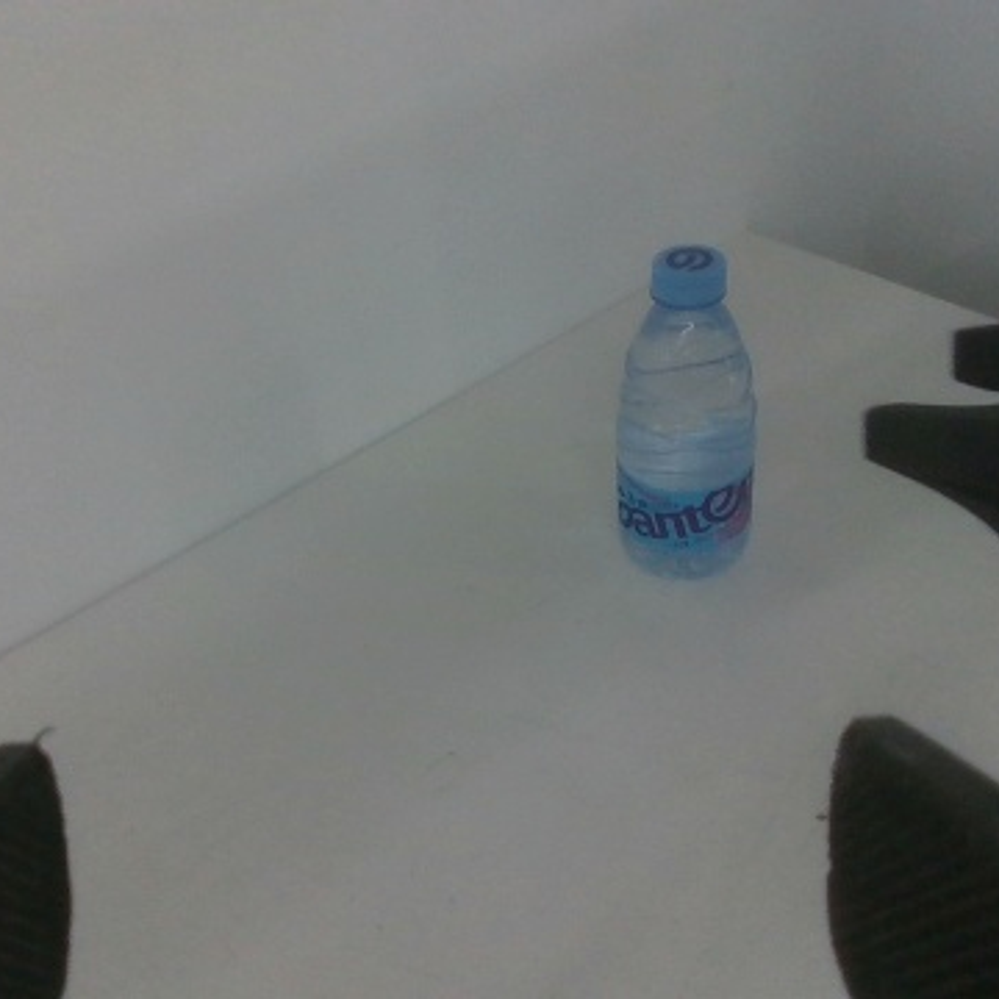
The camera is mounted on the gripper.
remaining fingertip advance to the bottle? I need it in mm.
424 mm
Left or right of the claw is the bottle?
right
